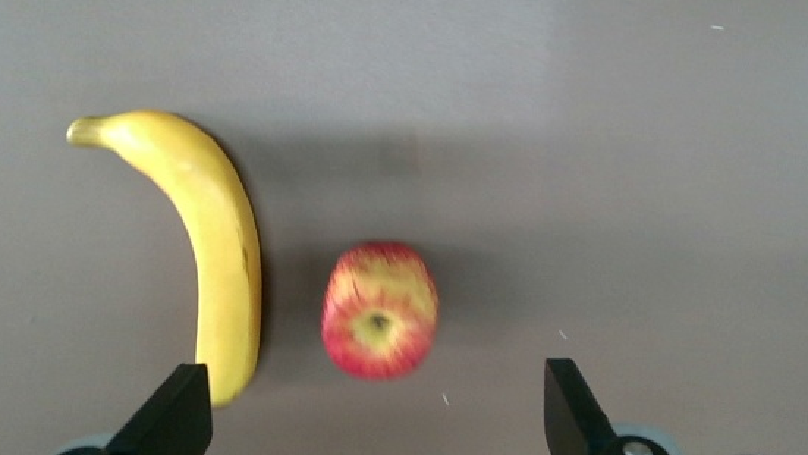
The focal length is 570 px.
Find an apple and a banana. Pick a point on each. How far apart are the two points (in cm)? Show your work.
Apple: at (380, 298), depth ≈ 30.7 cm
Banana: at (156, 141), depth ≈ 32.1 cm
Difference across the image ≈ 15.4 cm
Depth difference = 32.1 - 30.7 = 1.4 cm
Total distance = sqrt(difference across the image^2 + depth difference^2) = sqrt(15.4^2 + 1.4^2) = 15.5 cm
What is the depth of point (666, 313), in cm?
37.9
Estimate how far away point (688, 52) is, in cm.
35.7
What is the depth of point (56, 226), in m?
0.35
